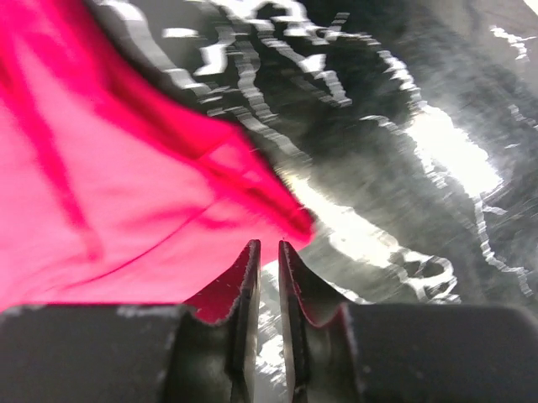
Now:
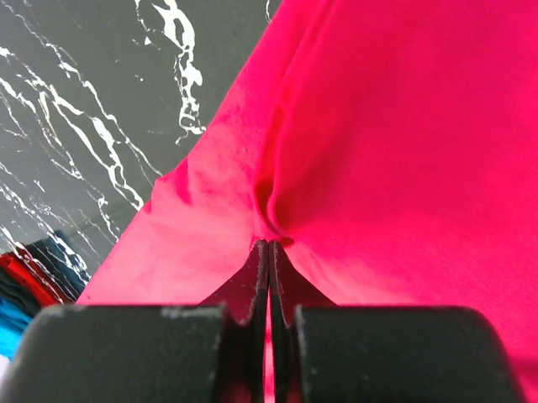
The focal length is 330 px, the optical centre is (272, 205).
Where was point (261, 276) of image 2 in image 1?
on the gripper
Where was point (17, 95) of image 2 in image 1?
out of view
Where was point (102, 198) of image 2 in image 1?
out of view
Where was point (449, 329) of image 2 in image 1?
on the gripper
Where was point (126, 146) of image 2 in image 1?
out of view
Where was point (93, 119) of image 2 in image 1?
out of view
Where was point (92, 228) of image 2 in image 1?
out of view
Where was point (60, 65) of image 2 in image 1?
out of view
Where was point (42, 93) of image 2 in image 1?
out of view
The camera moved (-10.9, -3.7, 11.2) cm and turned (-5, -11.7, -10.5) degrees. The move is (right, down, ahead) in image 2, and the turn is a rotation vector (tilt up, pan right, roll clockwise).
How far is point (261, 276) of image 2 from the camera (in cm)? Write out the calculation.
In image 1: it moves with the camera, so can't triangulate
Depth ≈ 10.1 cm
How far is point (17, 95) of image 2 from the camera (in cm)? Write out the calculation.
In image 1: out of view, so can't triangulate
Depth ≈ 25.7 cm
